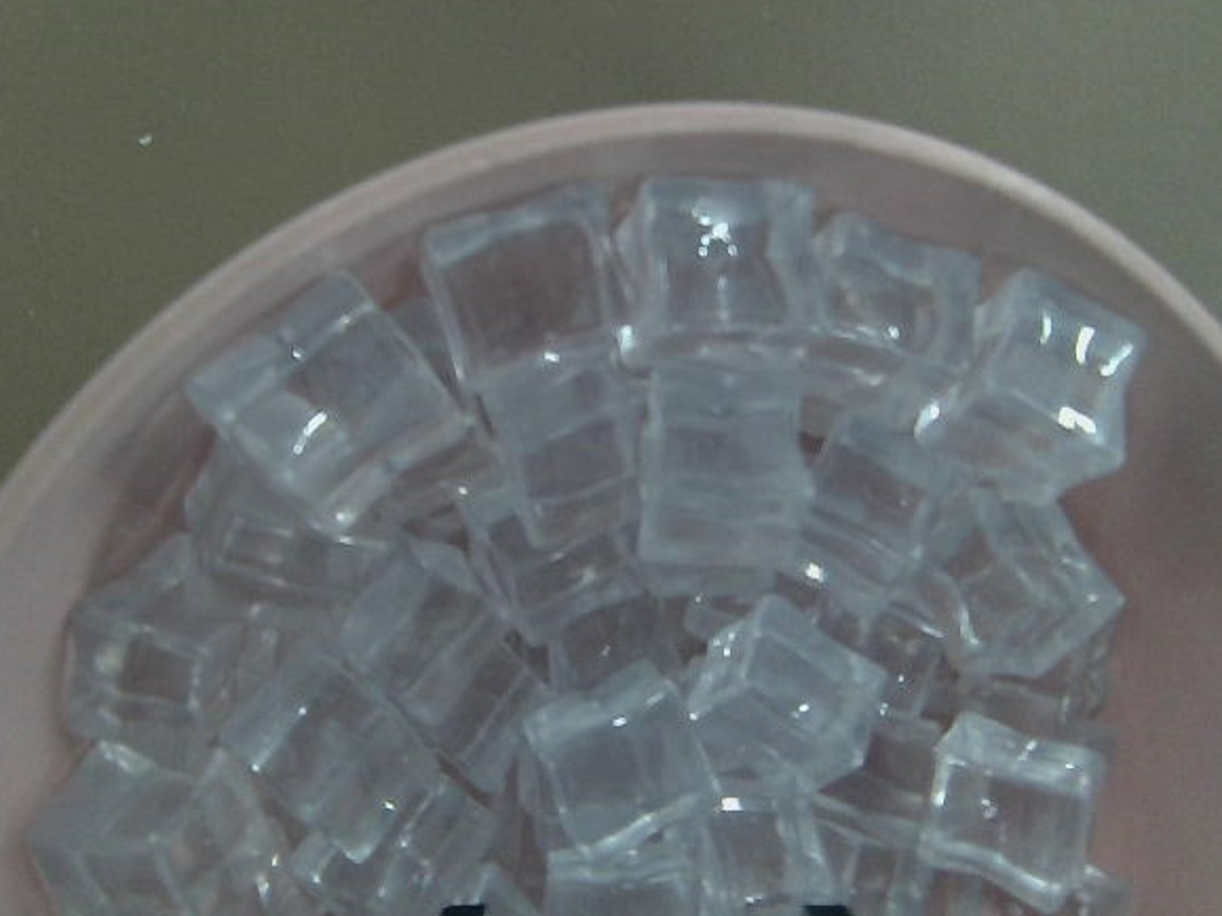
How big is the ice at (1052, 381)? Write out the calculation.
True span: about 3.0 cm
Endpoints: (994, 483), (1097, 304)
Span in the image = sqrt((1097 - 994)^2 + (483 - 304)^2) = 207 px
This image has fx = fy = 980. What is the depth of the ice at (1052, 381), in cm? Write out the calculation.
Distance from the camera = focal length * true span / span in the image = 980 * 3.0 / 207 = 14.2 cm
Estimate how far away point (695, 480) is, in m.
0.142
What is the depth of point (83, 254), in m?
0.190
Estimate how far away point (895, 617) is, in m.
0.161
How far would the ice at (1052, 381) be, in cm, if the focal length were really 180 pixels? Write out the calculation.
Distance from the camera = focal length * true span / span in the image = 180 * 3.0 / 207 = 2.6 cm
